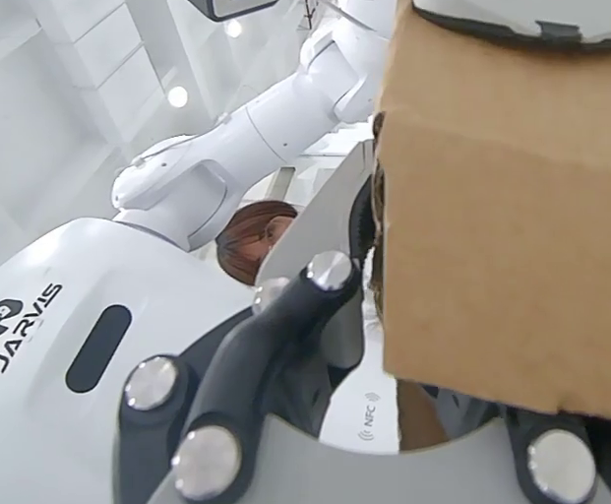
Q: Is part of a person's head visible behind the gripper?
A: Yes
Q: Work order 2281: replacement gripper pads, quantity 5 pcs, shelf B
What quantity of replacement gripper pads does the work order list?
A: 5 pcs
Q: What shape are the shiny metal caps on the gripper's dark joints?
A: Round
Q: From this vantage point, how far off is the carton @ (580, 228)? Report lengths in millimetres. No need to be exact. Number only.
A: 66
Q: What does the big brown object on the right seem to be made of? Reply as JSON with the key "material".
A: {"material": "cardboard"}
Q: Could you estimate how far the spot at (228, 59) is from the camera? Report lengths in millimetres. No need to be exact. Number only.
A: 5467
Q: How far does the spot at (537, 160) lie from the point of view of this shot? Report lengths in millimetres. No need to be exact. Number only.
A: 68
